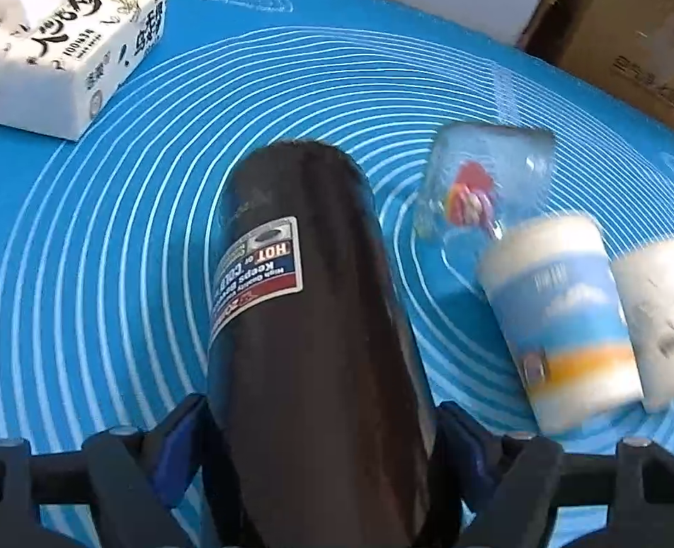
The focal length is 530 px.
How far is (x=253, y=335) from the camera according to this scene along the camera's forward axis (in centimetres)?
12.9

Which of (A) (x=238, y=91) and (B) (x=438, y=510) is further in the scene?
(A) (x=238, y=91)

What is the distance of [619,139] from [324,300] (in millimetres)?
432

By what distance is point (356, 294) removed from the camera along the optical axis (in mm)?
137

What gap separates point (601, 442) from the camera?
22.8 centimetres

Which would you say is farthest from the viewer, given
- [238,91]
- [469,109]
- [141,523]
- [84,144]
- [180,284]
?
[469,109]

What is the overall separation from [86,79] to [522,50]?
44.4 cm

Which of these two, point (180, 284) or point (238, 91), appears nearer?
point (180, 284)

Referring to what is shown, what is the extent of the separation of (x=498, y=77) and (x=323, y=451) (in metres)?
0.427

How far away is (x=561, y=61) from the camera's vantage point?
1.841 feet

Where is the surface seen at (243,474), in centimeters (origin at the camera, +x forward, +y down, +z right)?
(10.5, 4.2, -2.0)

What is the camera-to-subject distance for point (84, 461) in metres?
0.087

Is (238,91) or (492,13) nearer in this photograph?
(238,91)

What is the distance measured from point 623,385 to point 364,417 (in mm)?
138

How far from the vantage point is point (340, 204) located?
165 millimetres

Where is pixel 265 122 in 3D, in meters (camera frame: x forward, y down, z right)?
(0.310, -0.092, -0.043)

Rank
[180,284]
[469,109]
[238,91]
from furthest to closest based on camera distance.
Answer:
1. [469,109]
2. [238,91]
3. [180,284]

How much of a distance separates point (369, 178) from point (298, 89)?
0.303 ft

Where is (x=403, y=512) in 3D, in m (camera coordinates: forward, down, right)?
(0.098, 0.048, 0.013)

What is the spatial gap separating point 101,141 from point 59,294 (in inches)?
4.08

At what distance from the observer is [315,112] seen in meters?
0.329

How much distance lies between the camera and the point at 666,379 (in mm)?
216

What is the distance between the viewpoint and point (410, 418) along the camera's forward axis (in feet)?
0.381
